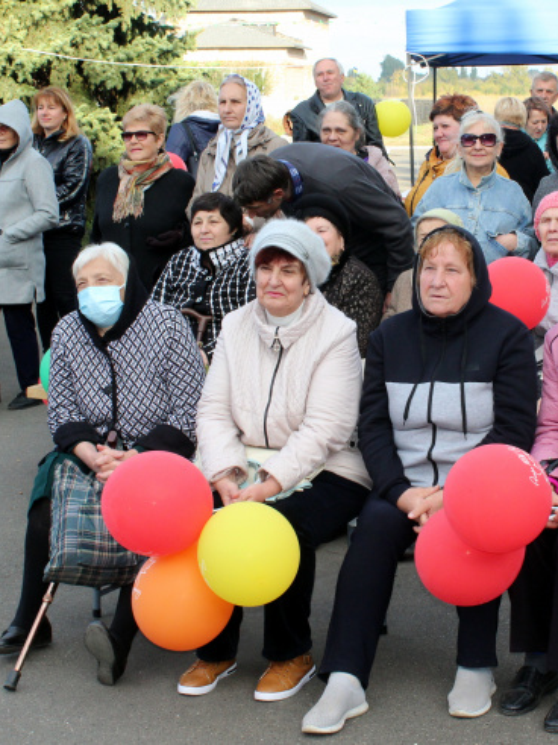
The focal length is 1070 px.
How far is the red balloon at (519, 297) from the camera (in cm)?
472.7
